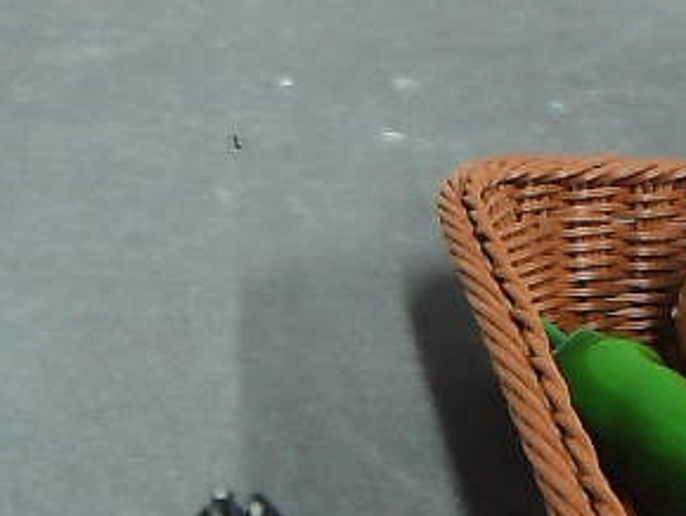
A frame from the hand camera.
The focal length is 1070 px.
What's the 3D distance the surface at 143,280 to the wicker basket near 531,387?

Roughly 185mm.

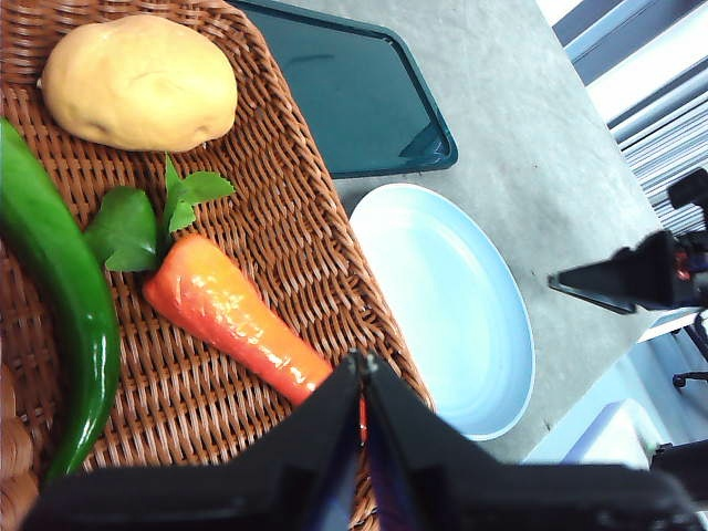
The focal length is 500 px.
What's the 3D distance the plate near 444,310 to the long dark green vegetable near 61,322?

Roughly 275mm.

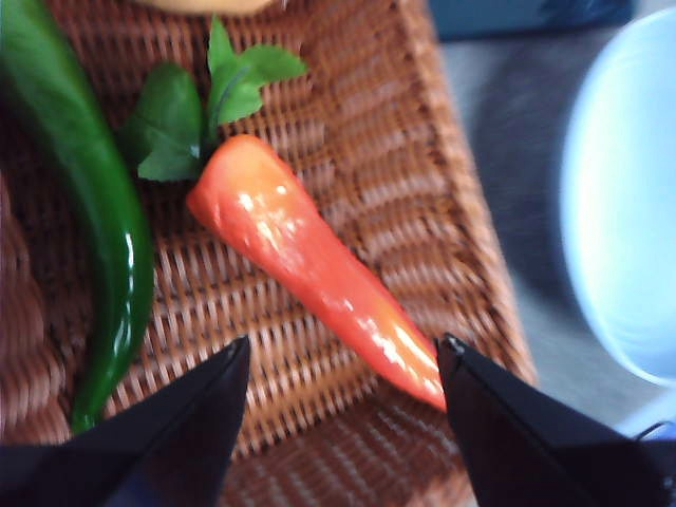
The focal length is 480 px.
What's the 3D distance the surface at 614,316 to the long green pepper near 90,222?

Roughly 302mm.

